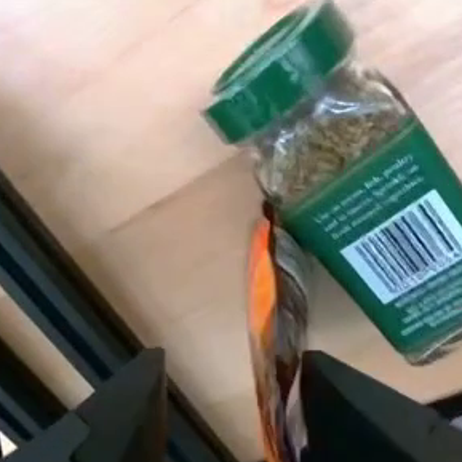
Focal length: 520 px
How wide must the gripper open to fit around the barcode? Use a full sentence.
The physical width of the barcode comes out to 29 mm.

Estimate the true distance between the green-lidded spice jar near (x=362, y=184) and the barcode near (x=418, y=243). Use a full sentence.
Taking depth into account, the green-lidded spice jar near (x=362, y=184) and the barcode near (x=418, y=243) are 25 mm apart.

